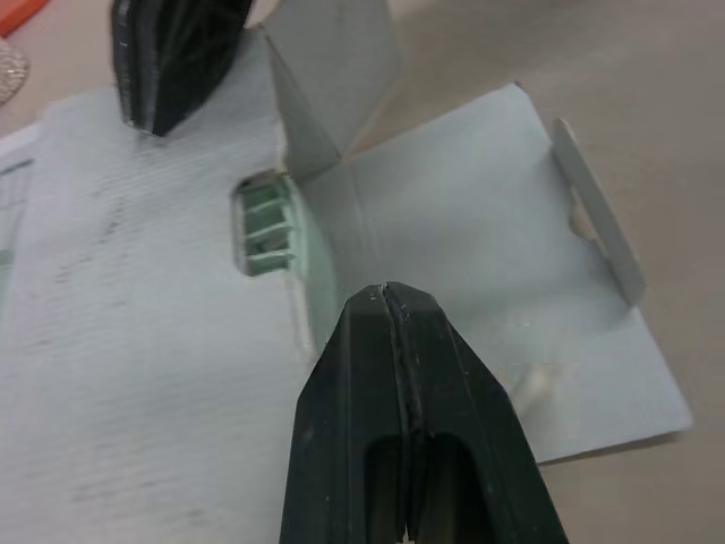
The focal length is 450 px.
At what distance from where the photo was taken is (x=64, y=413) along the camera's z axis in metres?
0.11

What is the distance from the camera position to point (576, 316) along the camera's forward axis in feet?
0.52

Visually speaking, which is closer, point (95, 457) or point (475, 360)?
point (475, 360)

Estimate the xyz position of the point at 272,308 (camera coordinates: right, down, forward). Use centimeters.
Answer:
(-2.0, 0.8, 10.0)

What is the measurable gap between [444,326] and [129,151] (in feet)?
0.41

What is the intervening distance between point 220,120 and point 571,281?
0.13 metres

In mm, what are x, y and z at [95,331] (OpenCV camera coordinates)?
(-70, 16, 116)

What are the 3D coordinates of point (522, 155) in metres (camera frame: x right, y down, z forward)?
(0.069, -0.049, 0.191)

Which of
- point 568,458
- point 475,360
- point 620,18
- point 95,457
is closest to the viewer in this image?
point 475,360

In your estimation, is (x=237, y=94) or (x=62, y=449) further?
(x=237, y=94)

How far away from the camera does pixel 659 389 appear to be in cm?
14.1

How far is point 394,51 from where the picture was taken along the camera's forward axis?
236mm

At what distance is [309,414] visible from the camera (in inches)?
2.44

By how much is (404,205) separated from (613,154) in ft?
0.28

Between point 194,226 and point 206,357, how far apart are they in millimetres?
40

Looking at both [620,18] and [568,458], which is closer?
[568,458]

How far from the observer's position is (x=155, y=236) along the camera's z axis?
125mm

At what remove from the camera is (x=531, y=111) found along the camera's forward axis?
0.653ft

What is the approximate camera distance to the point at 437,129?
0.21 m

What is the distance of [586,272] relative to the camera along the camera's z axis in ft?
0.53

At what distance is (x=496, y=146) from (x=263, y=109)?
0.354 feet

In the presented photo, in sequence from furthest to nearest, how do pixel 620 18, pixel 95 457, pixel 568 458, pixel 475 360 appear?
1. pixel 620 18
2. pixel 568 458
3. pixel 95 457
4. pixel 475 360

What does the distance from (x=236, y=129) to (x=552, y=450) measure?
0.469ft
